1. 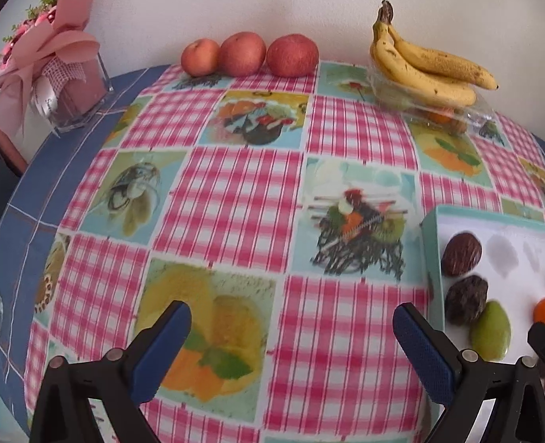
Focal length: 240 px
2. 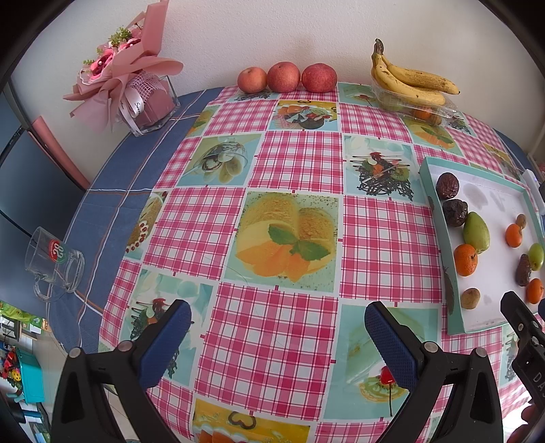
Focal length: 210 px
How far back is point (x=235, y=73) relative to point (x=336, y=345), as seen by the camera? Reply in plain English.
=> That's about 24.8 cm.
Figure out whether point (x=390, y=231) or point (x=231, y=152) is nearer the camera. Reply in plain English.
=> That would be point (x=390, y=231).
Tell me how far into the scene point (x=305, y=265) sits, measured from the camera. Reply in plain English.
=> Roughly 20.6 cm.
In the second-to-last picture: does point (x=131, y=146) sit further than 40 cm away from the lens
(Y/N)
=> N
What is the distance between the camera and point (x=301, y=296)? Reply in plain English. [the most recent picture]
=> Close to 19.2 cm.
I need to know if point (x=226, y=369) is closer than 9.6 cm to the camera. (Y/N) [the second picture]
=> N
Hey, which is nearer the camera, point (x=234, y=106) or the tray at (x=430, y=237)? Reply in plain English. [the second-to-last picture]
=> The tray at (x=430, y=237) is closer.
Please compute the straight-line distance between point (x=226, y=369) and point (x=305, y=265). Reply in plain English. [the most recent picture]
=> ~12.8 cm
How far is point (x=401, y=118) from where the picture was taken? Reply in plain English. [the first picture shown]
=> 26.7 cm or so.
